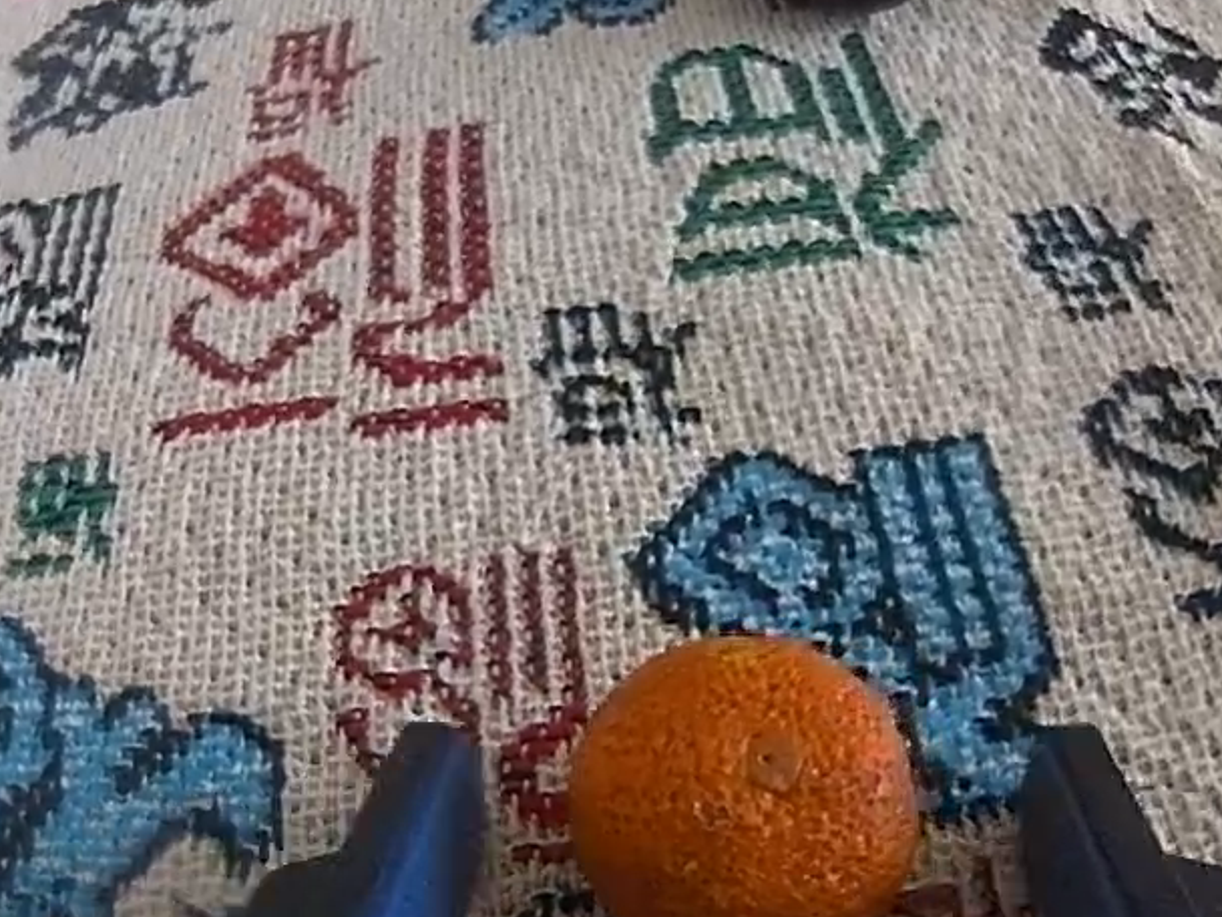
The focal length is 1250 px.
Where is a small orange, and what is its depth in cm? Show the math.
Pixel: (746, 801)
Opposite edges: (571, 847), (911, 762)
Size in the image = sqrt((911 - 571)^2 + (847 - 762)^2) = 350 px
Actual size ≈ 3.1 cm
Depth = focal length * actual size / size in the image = 1250 * 3.1 / 350 = 11.1 cm
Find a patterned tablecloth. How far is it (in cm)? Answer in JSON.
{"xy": [1160, 153], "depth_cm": 18.3}
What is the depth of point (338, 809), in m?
0.124
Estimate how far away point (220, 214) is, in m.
0.180
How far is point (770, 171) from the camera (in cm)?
18.3
